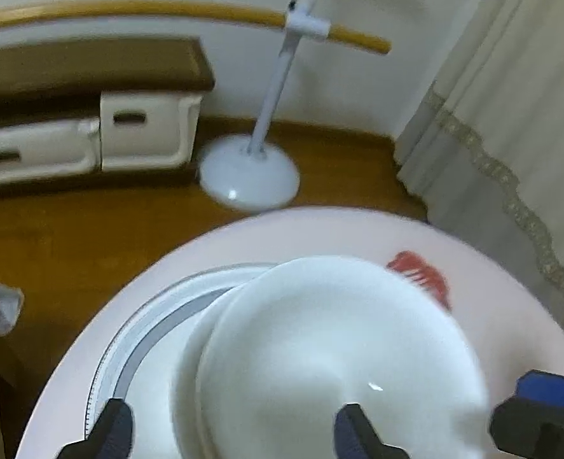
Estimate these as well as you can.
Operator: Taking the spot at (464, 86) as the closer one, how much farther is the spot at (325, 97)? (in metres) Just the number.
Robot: 0.25
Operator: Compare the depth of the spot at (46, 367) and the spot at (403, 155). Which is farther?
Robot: spot at (403, 155)
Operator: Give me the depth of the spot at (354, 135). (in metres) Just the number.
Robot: 1.85
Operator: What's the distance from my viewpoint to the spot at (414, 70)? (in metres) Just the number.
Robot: 1.65
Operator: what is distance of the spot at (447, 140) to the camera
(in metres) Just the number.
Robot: 1.54
